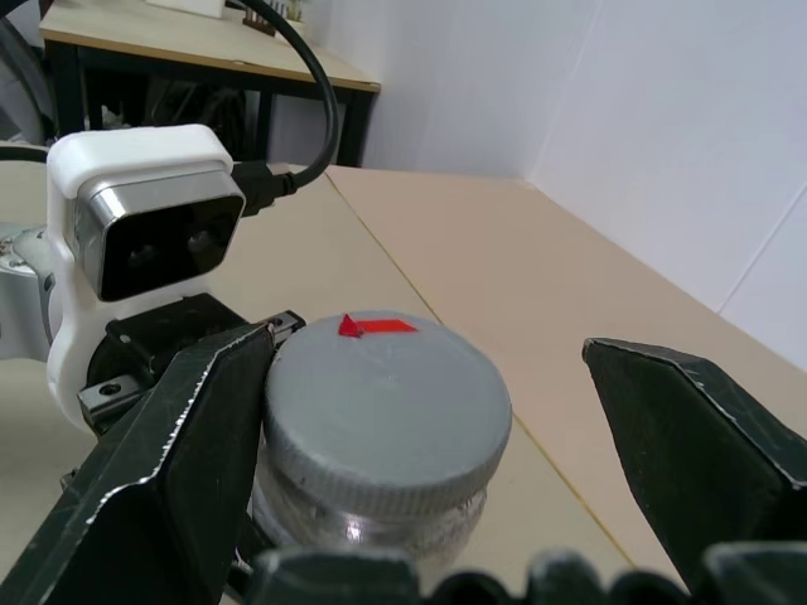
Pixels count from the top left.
Question: Quick one: depth of the grey lid at (385, 398)?
1: 13.6 cm 2: 5.4 cm 3: 8.6 cm
Answer: 3: 8.6 cm

Question: I'm curious how wide the grey lid at (385, 398) is.
1: 4.4 cm 2: 7.6 cm
Answer: 1: 4.4 cm

